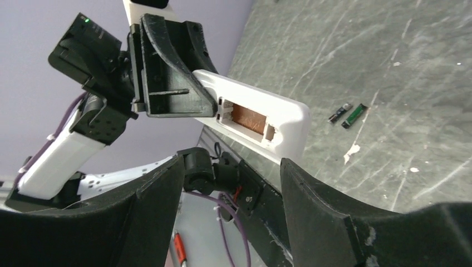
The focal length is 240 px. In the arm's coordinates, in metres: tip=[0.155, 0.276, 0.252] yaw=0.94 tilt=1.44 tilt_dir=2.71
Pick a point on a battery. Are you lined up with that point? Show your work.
Battery: at (361, 108)
Going straight down, the gripper lands at: (418, 201)
Offset right in the picture ≈ -0.029 m
Offset up in the picture ≈ 0.133 m
Picture right, in the arm's axes = (cos(yaw), sin(yaw)) = (cos(0.94), sin(0.94)) = (0.590, 0.808)
Picture up, in the arm's axes = (-sin(yaw), cos(yaw)) = (-0.808, 0.590)
Move = offset right * picture right + offset up * picture up = -0.029 * (0.590, 0.808) + 0.133 * (-0.808, 0.590) = (-0.125, 0.055) m
Target = tip + move = (0.155, 0.276) + (-0.125, 0.055) = (0.030, 0.331) m
Length of the move = sqrt((-0.125)^2 + 0.055^2) = 0.137 m
Lined up (within 0.02 m)? 0.137 >= 0.02, so no
